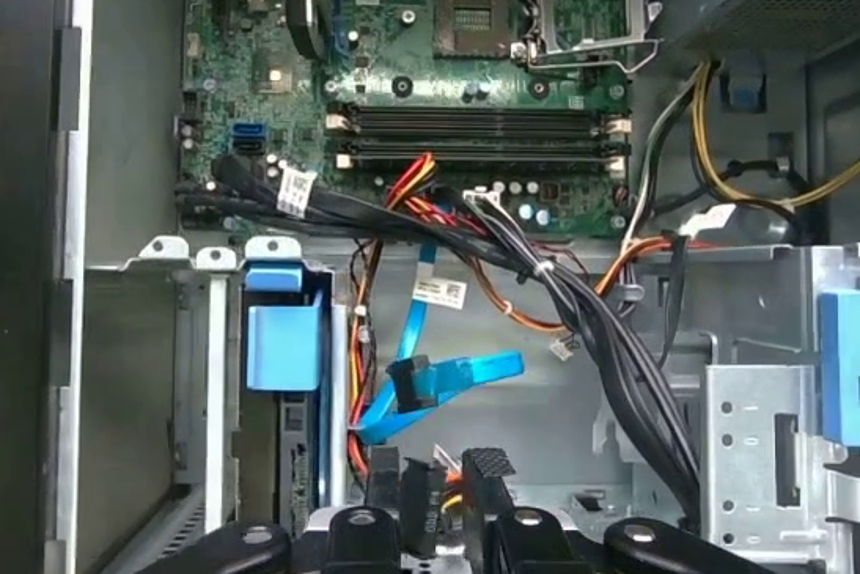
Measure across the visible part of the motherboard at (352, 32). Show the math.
Real span ≈ 24.2 cm
Opposite edges: (187, 24), (639, 48)
Span in the image = √((639 − 187)² + (48 − 24)²) = 453 px
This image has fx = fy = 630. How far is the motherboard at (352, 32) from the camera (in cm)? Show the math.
Distance from the camera = focal length × real span ÷ span in the image = 630 × 24.2 ÷ 453 = 33.7 cm
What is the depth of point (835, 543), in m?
0.192
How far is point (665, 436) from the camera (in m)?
0.230
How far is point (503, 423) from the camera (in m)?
0.350
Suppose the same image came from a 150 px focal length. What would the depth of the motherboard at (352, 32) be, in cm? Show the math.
Distance from the camera = focal length × real span ÷ span in the image = 150 × 24.2 ÷ 453 = 8.0 cm
